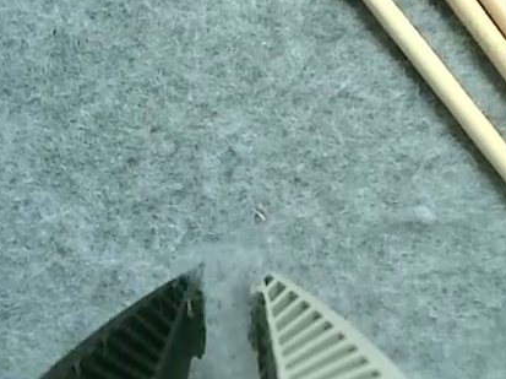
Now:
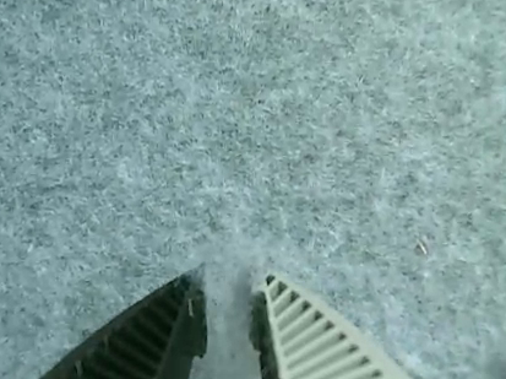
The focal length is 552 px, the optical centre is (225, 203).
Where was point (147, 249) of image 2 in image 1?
[7, 291]
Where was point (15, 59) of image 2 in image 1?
out of view
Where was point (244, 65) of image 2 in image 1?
[48, 90]
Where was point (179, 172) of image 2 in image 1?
[16, 209]
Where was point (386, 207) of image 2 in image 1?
[217, 187]
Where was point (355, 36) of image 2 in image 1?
[144, 32]
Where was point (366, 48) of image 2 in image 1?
[158, 41]
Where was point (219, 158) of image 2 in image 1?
[50, 185]
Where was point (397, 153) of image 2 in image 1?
[214, 133]
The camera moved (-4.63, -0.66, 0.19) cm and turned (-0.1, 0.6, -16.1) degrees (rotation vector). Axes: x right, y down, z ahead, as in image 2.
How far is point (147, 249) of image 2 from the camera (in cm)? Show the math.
In image 1: (7, 291)
Lens distortion: small
With the camera's turn undone = (7, 291) rotated by (0.1, -0.6, 16.1) degrees = (-15, 225)
Shift in x = -15 − 147 = -162 px
Pixels from centre = -15 − 225 = -240 px
Depth = (focal length × move right − pixels from centre × move ahead) / shift = (552 × (-4.63) − (-240) × 0.19) / (-162) = (-2555.76 − (-45.6)) / (-162) = -2510.16 / (-162) = 15.5 cm
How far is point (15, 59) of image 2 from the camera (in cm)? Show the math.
In image 1: out of view, so can't triangulate
Depth by eye ≈ 16.0 cm
